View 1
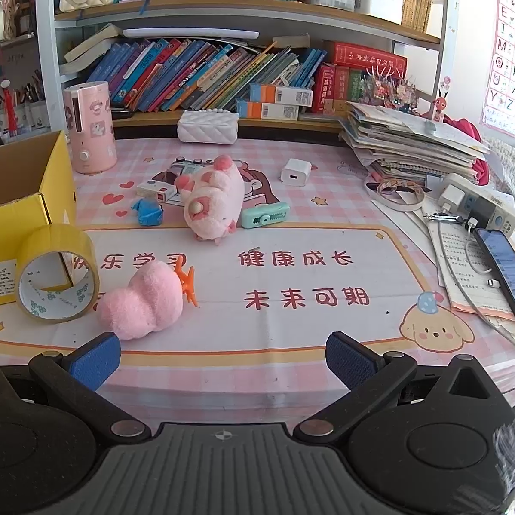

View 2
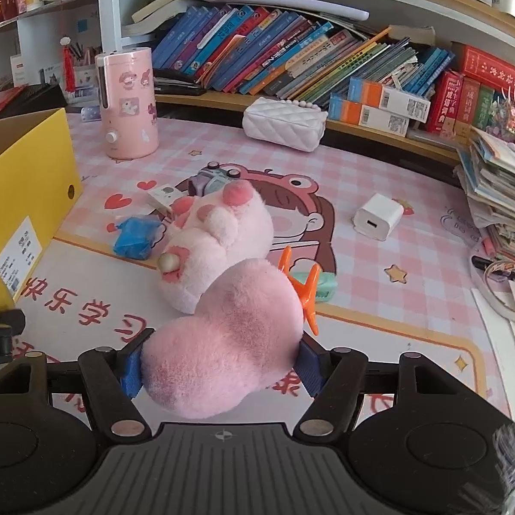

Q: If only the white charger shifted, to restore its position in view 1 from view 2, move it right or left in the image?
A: Left.
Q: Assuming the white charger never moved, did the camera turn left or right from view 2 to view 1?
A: Right.
